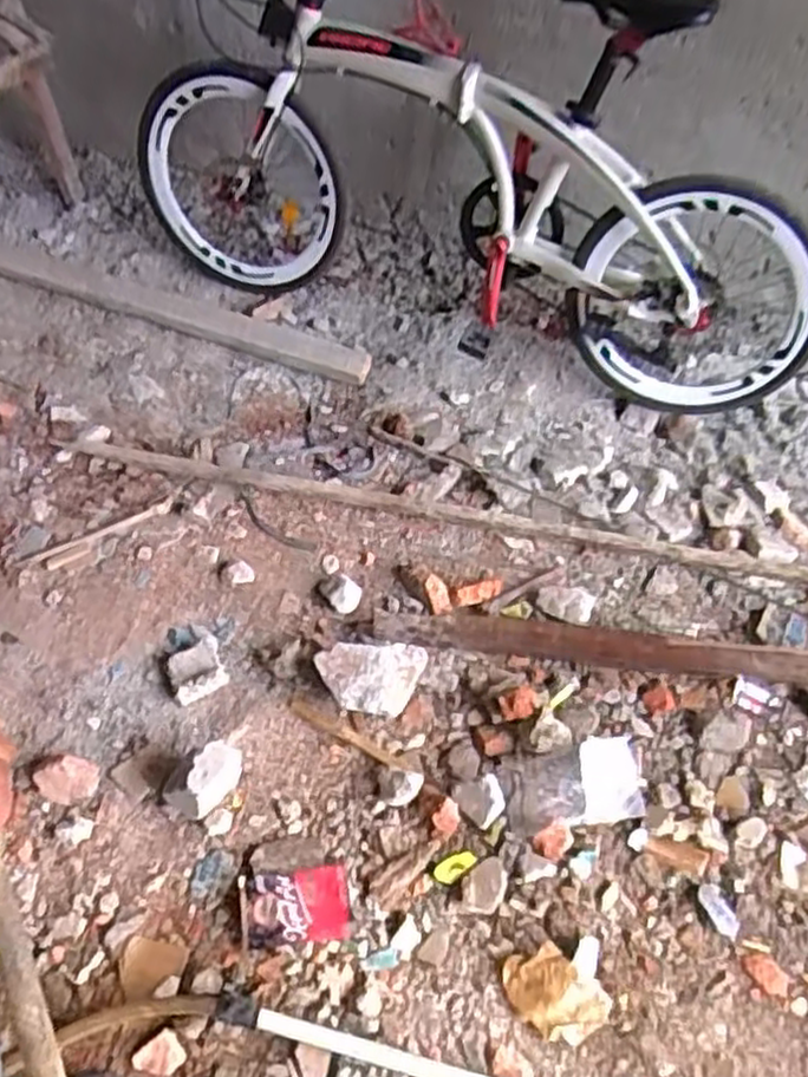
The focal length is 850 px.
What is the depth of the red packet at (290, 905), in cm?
117.3
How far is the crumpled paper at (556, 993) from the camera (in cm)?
111.3
